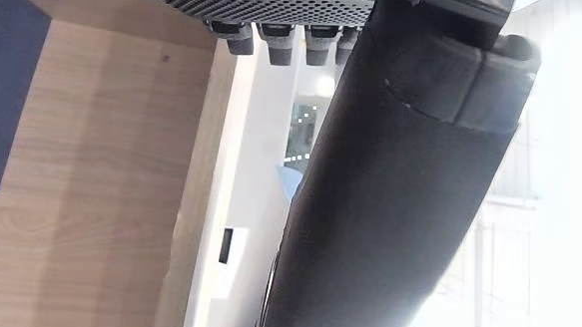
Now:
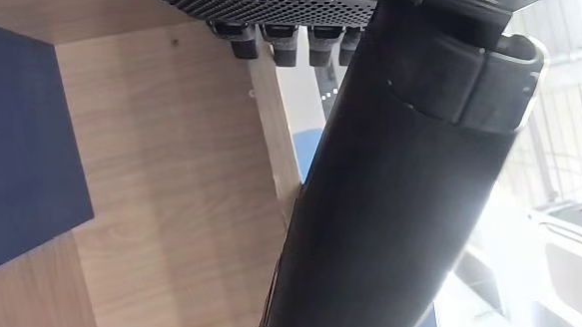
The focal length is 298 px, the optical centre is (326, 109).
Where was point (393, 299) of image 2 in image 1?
moved
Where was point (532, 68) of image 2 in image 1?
on the gripper
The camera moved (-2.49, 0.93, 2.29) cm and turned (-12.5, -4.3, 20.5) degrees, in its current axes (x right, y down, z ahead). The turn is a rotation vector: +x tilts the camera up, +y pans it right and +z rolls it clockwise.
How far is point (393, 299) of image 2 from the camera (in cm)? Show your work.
Same point in image 1: it moved, so can't triangulate
Depth by eye ≈ 6.5 cm
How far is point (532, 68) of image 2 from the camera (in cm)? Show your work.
Same point in image 1: it moves with the camera, so can't triangulate
Depth by eye ≈ 5.1 cm
